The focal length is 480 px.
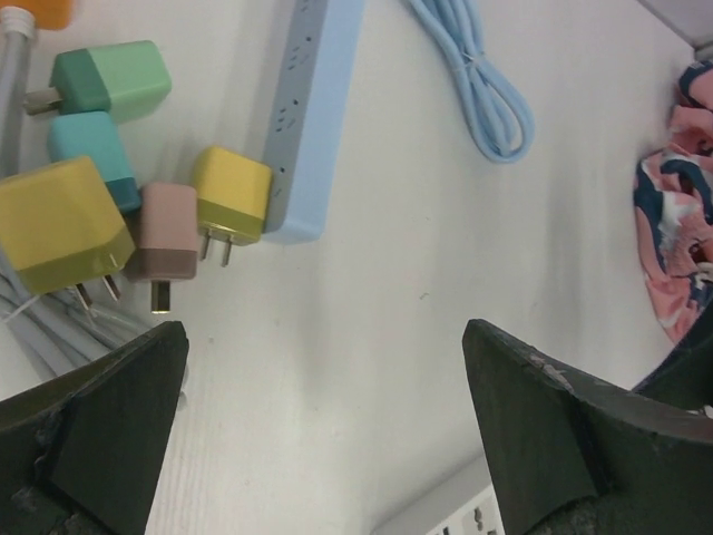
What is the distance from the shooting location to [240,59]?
288 mm

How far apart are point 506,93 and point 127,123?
11.34 inches

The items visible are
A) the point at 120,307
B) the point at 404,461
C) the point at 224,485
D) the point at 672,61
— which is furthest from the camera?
the point at 672,61

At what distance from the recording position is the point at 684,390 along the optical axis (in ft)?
1.002

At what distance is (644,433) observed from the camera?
0.067m

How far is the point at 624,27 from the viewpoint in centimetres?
58.5

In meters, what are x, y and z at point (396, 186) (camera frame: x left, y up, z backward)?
(-0.029, 0.059, -0.357)

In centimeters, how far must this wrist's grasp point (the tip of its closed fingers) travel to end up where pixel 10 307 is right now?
13.4

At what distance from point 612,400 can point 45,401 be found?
0.328 ft

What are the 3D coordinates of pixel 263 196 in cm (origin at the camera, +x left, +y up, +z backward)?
(5.2, 3.9, -26.5)

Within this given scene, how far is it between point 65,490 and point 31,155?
201mm

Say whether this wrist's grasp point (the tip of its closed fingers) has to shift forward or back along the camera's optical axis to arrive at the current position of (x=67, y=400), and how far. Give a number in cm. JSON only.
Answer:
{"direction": "back", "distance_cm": 6.7}

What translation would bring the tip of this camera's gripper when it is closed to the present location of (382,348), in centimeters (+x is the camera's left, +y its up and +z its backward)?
(-2.8, -3.8, -19.2)

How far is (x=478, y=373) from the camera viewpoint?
13.6 cm

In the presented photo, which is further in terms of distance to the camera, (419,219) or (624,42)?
(624,42)

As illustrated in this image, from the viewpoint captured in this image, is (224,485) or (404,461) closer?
(224,485)

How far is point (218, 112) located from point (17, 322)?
15.7 cm

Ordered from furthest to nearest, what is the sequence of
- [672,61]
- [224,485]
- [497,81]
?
1. [672,61]
2. [497,81]
3. [224,485]

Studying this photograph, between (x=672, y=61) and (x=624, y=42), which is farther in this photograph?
(x=672, y=61)

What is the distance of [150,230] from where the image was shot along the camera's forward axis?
214 millimetres

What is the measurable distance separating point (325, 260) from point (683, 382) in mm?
233

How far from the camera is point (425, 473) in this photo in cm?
35.8

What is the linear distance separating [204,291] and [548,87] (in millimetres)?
399

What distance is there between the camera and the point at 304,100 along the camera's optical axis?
0.271 metres

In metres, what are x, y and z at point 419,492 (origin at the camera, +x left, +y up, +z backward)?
(-0.046, -0.165, -0.354)

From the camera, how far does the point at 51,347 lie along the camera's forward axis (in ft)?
0.628

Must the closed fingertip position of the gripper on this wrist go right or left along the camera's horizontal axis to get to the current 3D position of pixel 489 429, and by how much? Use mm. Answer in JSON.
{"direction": "right", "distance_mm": 45}
